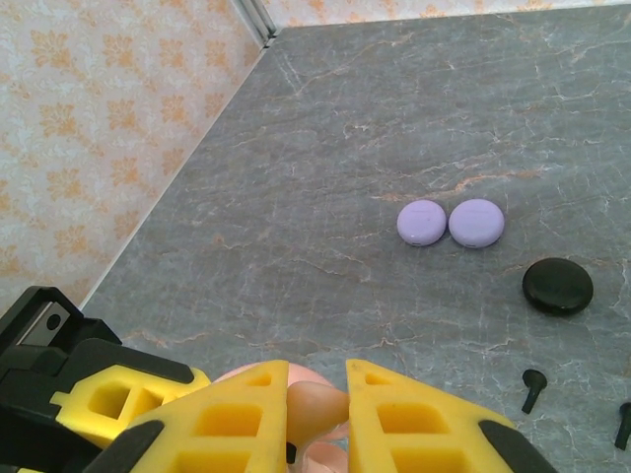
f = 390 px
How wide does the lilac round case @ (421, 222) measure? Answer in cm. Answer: 4.7 centimeters.
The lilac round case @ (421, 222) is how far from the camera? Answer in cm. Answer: 38.3 centimeters.
